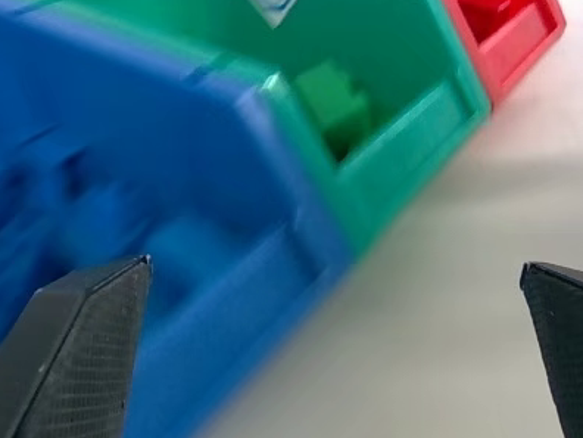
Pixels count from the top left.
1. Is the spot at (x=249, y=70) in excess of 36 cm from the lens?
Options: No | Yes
No
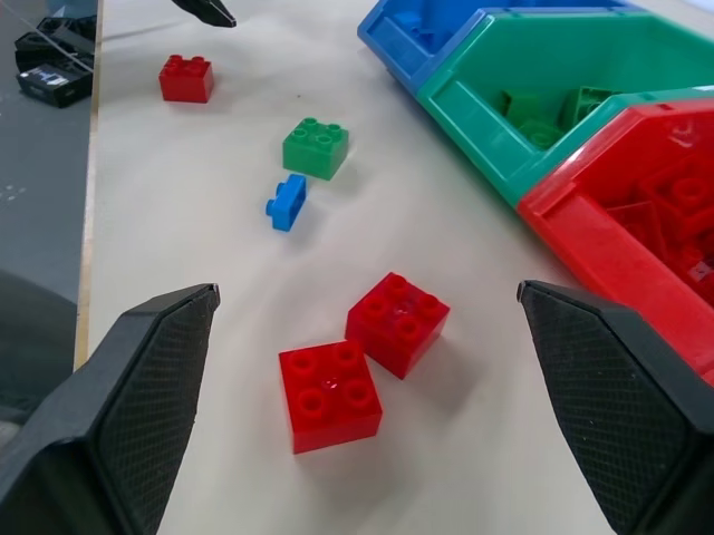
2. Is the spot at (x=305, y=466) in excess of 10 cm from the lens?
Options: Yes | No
Yes
